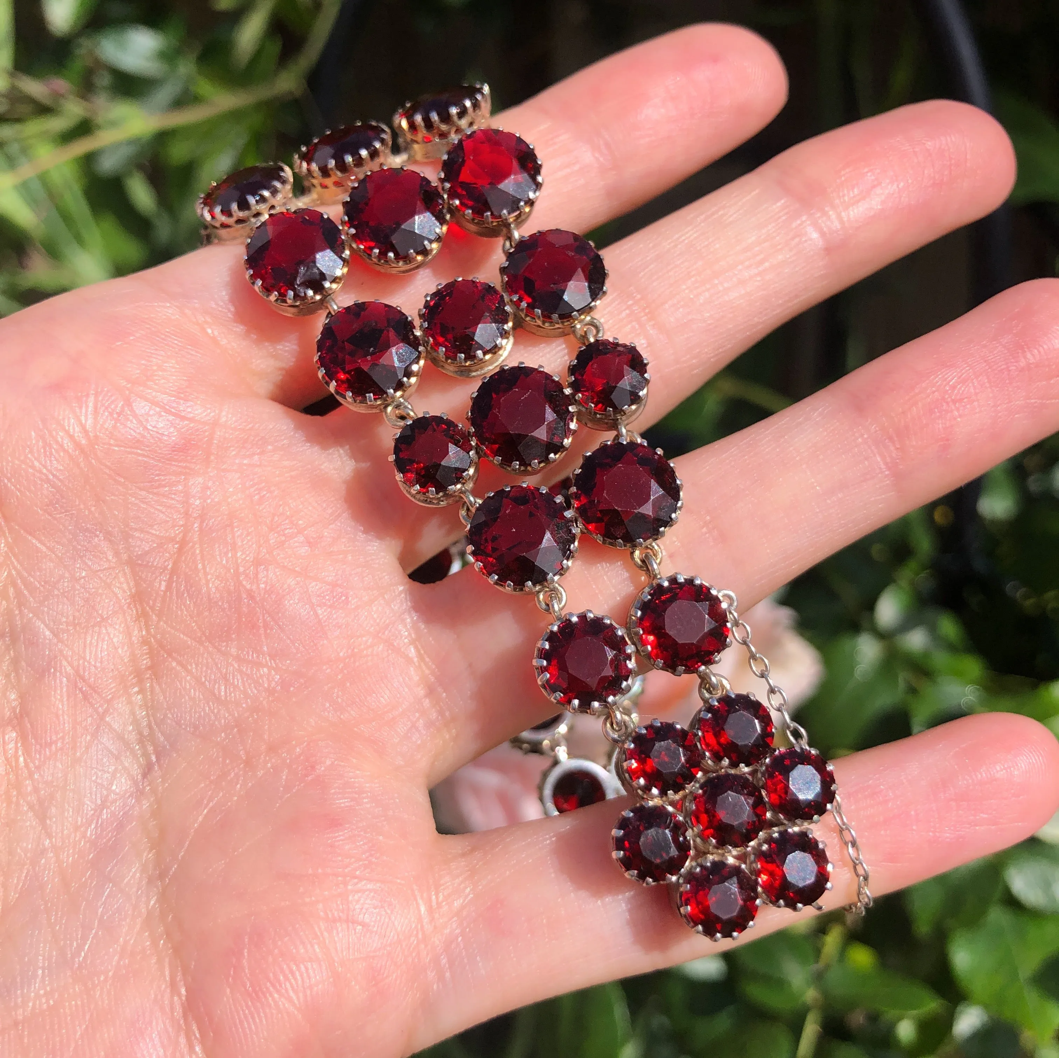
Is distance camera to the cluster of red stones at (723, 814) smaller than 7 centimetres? No
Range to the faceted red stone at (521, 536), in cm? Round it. 14 centimetres
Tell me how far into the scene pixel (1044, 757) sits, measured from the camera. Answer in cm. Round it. 14 centimetres
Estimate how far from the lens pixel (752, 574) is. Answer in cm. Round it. 15 centimetres
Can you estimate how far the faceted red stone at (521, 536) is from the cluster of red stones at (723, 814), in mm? 35 millimetres
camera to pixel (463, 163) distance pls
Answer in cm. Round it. 16 centimetres
